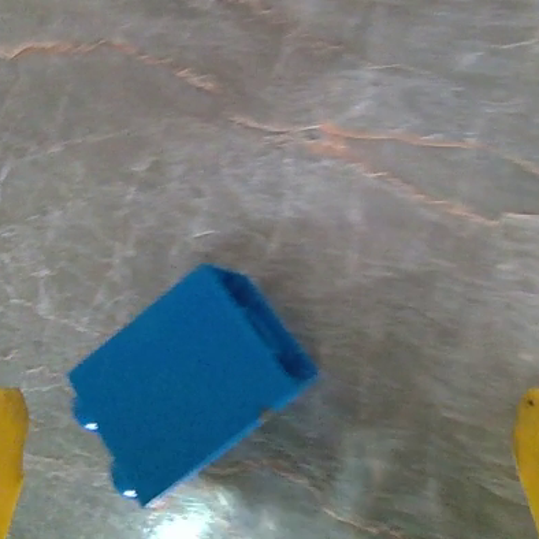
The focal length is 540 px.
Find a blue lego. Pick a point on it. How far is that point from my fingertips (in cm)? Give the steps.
Where the fingertips would meet: at (271, 415), depth ≈ 9.3 cm
Blue lego: at (189, 376), depth ≈ 10.5 cm
Forward = object depth − fingertip depth = 10.5 − 9.3 = 1.2 cm
Right of the fingertips ≈ -1.6 cm
Down from the fingertips ≈ -0.3 cm
Total distance = √(forward² + right² + down²) = √(1.2² + (-1.6)² + (-0.3)²) = 2.0 cm
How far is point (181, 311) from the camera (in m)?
0.108
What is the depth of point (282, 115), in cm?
14.5
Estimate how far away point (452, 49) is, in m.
0.137
